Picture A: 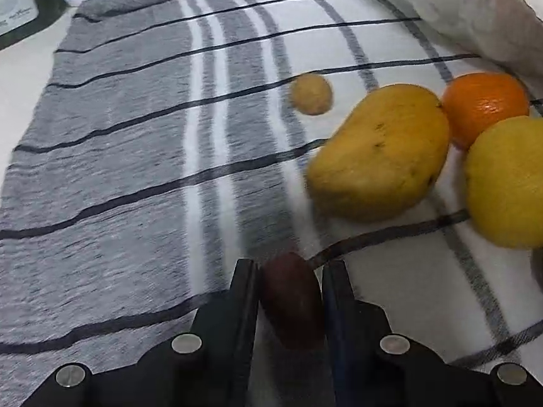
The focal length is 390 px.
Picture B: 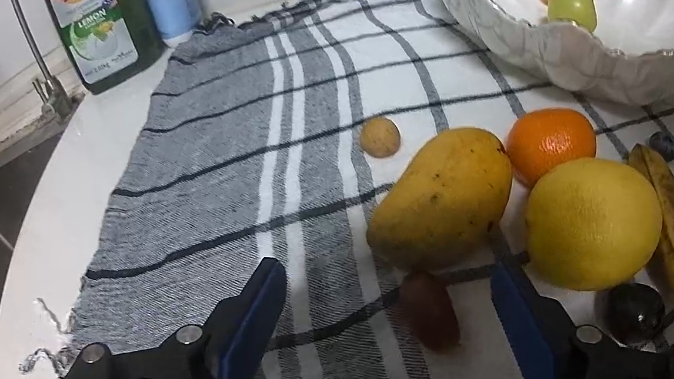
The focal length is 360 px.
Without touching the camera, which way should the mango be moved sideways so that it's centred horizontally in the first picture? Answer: left
